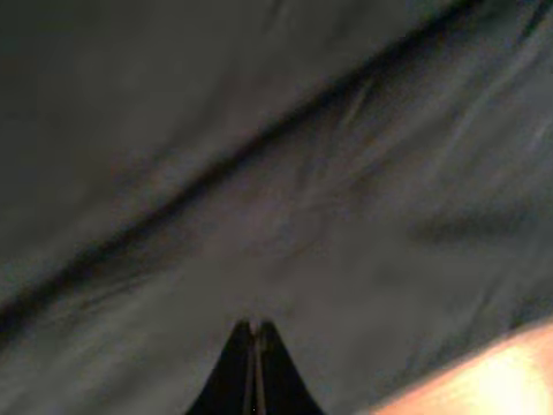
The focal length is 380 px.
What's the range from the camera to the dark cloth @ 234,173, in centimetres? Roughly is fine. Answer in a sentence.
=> The estimated depth of the dark cloth @ 234,173 from the camera is 12 cm.
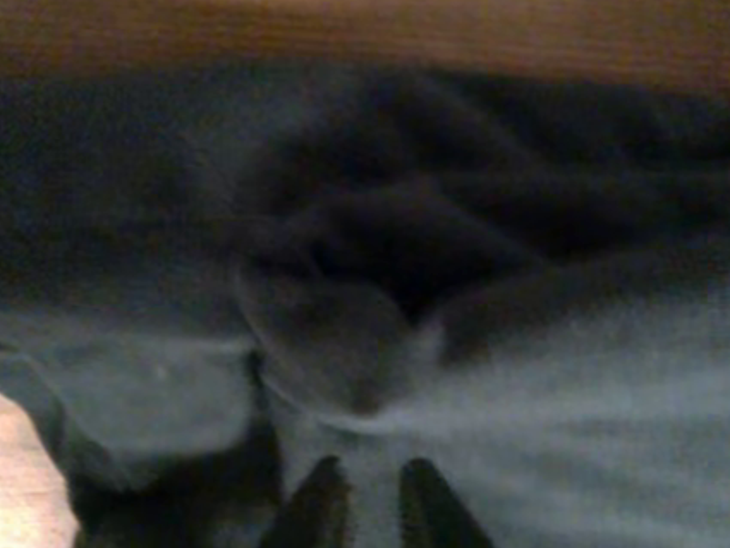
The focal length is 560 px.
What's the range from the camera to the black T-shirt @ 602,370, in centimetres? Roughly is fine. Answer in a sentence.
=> The estimated depth of the black T-shirt @ 602,370 from the camera is 11 cm.
